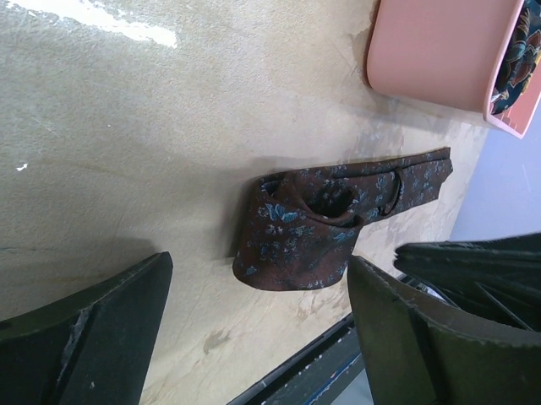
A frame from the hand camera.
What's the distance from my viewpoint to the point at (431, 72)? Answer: 197 mm
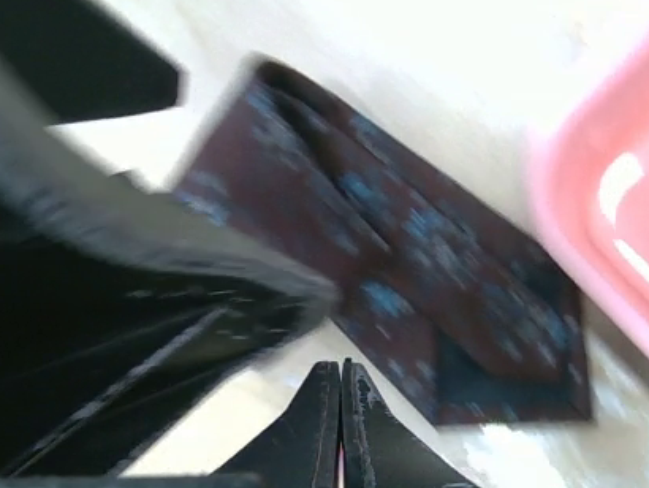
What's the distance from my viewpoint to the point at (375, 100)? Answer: 260 mm
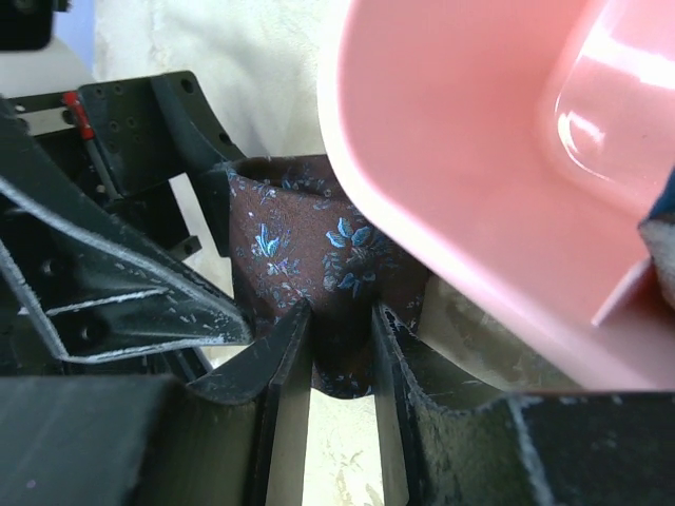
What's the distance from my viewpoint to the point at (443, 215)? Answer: 70 mm
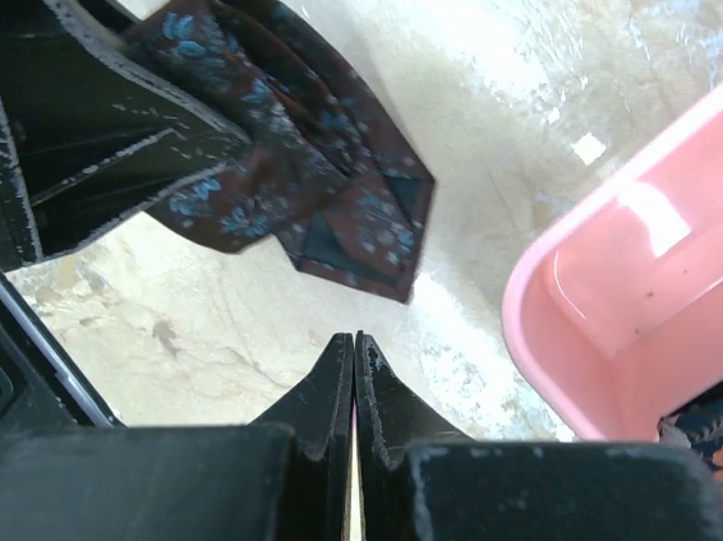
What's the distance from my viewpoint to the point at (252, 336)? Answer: 267 mm
